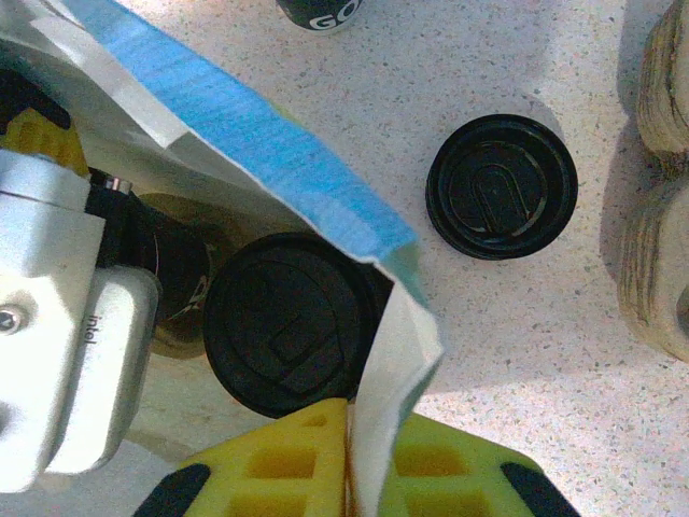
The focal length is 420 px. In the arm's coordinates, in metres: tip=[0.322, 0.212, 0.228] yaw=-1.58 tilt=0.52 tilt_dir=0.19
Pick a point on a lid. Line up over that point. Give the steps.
Lid: pixel (501, 187)
Spot straight below the gripper: (375, 351)
Gap right in the image ~ 0.078 m
Gap up in the image ~ 0.092 m
Image right, in the arm's axes = (cos(yaw), sin(yaw)) = (cos(-1.58), sin(-1.58)) = (-0.009, -1.000)
Image up, in the arm's axes = (-sin(yaw), cos(yaw)) = (1.000, -0.009)
Move = gap right * image right + gap up * image up = 0.078 * (-0.009, -1.000) + 0.092 * (1.000, -0.009) = (0.091, -0.079) m
Target = tip + move = (0.322, 0.212) + (0.091, -0.079) = (0.413, 0.133) m
Distance to move = sqrt(0.091**2 + (-0.079)**2) = 0.121 m
Lined up before moving (within 0.02 m)? 0.121 >= 0.02, so no
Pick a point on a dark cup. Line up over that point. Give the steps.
Dark cup: pixel (321, 16)
Spot straight below the gripper: (375, 351)
Gap right in the image ~ -0.039 m
Gap up in the image ~ 0.215 m
Image right, in the arm's axes = (cos(yaw), sin(yaw)) = (cos(-1.58), sin(-1.58)) = (-0.009, -1.000)
Image up, in the arm's axes = (-sin(yaw), cos(yaw)) = (1.000, -0.009)
Move = gap right * image right + gap up * image up = -0.039 * (-0.009, -1.000) + 0.215 * (1.000, -0.009) = (0.215, 0.037) m
Target = tip + move = (0.322, 0.212) + (0.215, 0.037) = (0.537, 0.249) m
Distance to move = sqrt(0.215**2 + 0.037**2) = 0.218 m
Lined up before moving (within 0.02 m)? 0.218 >= 0.02, so no
